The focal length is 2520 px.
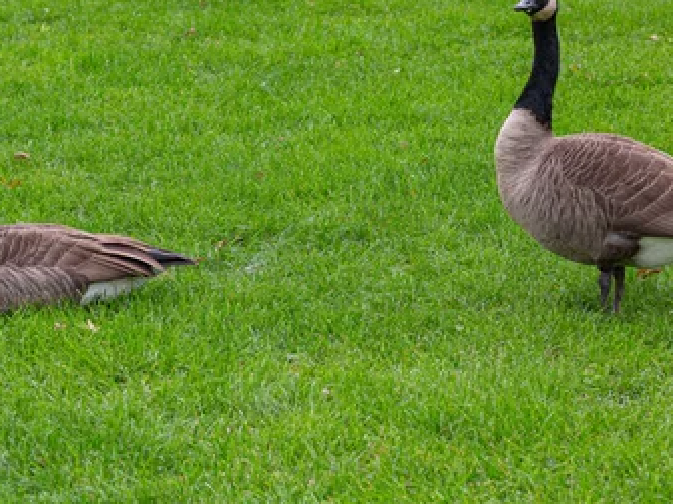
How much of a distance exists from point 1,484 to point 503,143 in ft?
14.8

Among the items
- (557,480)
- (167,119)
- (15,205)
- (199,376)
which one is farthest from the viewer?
(167,119)

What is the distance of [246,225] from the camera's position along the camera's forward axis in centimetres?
1540

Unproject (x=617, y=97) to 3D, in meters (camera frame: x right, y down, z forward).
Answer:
(2.17, -1.19, 19.53)

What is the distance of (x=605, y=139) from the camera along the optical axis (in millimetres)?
12865

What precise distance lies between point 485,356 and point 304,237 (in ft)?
11.7

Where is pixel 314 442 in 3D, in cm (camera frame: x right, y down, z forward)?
(-9, 77, 1018)

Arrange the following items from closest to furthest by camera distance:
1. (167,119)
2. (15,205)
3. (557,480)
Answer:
1. (557,480)
2. (15,205)
3. (167,119)

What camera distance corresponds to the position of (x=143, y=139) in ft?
60.2

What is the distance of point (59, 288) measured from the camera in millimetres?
12802

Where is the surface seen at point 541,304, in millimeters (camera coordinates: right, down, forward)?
(1063, 271, 13116)

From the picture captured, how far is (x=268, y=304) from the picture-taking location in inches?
521

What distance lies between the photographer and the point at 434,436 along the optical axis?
10150 millimetres

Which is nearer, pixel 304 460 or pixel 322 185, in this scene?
pixel 304 460

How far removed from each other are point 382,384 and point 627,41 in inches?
470

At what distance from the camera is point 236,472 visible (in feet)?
31.9

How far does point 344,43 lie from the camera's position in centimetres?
2267

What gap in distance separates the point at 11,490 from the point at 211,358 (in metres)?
2.32

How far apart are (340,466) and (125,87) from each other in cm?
1151

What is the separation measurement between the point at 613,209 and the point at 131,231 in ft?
13.4

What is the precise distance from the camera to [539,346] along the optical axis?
12.1 m

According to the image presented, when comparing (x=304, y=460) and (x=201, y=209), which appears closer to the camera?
(x=304, y=460)
